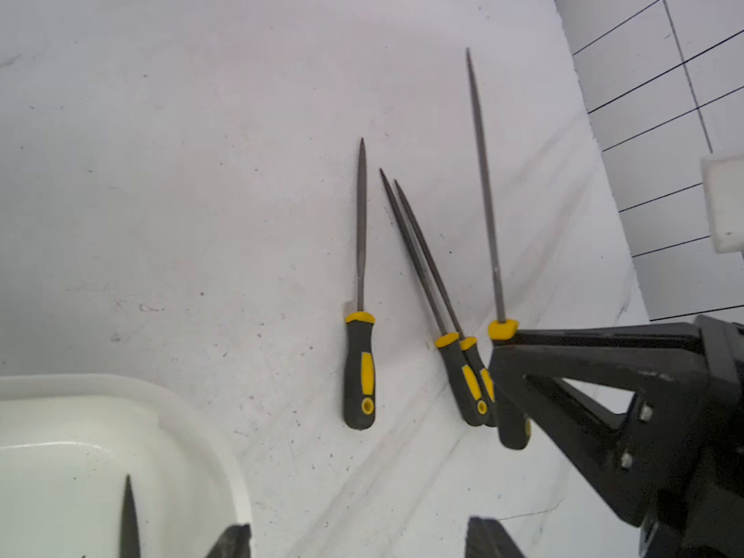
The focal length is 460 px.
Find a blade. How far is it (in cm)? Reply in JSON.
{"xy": [362, 140], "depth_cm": 32.4}
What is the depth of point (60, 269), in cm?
19.4
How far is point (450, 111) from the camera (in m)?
0.40
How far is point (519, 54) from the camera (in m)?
0.51
